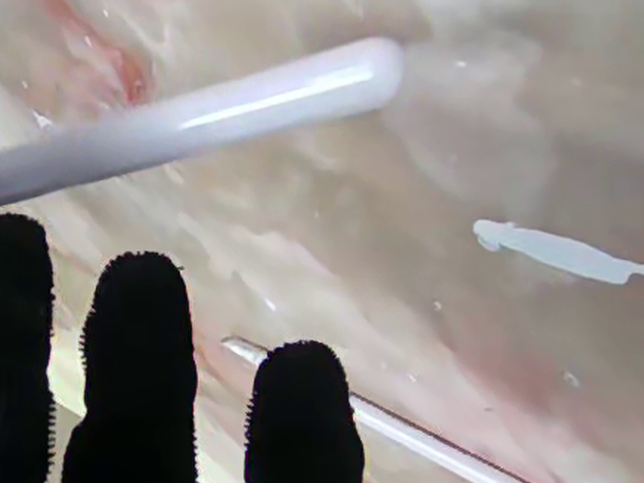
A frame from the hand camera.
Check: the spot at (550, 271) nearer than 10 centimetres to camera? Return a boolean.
false
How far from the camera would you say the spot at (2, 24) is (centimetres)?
29.9 centimetres
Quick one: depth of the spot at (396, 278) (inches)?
9.7 inches
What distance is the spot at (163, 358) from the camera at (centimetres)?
11.6 centimetres
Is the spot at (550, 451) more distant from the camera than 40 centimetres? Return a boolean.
false
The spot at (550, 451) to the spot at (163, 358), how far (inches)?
6.8 inches
